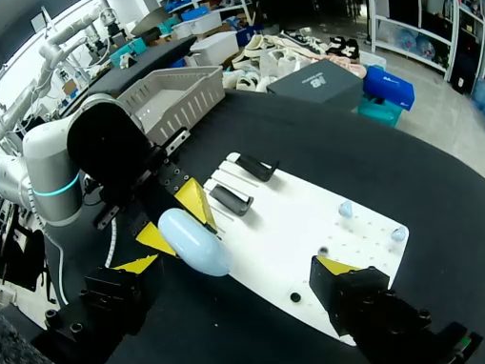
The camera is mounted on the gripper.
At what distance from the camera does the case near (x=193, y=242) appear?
10.1 centimeters

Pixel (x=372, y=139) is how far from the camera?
28.5 centimeters

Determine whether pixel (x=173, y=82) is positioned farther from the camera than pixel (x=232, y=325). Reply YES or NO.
YES

